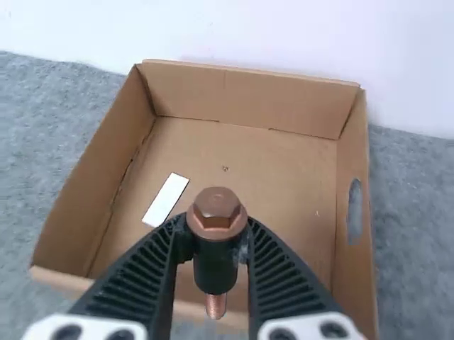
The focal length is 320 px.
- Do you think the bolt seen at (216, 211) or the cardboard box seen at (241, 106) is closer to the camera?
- the bolt
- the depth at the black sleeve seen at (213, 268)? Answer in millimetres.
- 123 millimetres
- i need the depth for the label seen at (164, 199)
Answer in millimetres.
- 278 millimetres
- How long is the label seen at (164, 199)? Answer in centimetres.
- 5.3 centimetres
